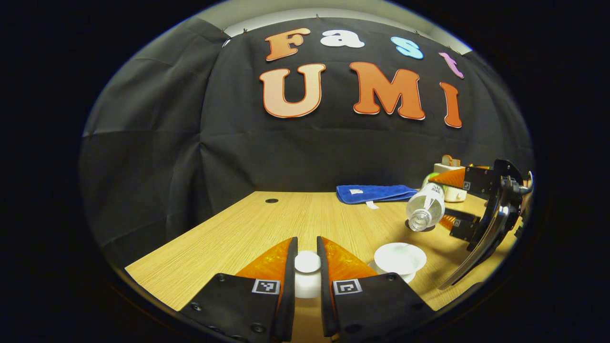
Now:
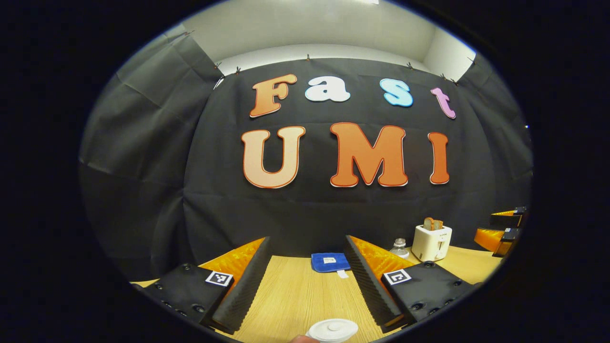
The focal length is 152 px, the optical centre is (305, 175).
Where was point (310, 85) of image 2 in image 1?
[324, 35]
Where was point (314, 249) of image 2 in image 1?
[338, 182]
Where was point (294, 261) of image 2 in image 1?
[319, 196]
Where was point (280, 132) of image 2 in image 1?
[300, 69]
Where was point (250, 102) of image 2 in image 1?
[264, 50]
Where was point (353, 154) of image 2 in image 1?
[374, 86]
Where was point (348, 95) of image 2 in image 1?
[362, 44]
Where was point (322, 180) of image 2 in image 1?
[345, 107]
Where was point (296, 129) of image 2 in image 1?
[316, 66]
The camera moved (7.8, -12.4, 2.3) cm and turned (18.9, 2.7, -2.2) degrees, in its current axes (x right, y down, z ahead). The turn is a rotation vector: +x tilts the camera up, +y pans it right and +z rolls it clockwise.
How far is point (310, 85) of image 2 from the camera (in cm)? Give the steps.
In image 1: (324, 35)
Lens distortion: too large to triangulate
Depth by eye ≈ 70.7 cm
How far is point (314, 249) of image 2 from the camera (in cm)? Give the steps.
In image 1: (338, 182)
Lens distortion: too large to triangulate
Depth by eye ≈ 62.0 cm
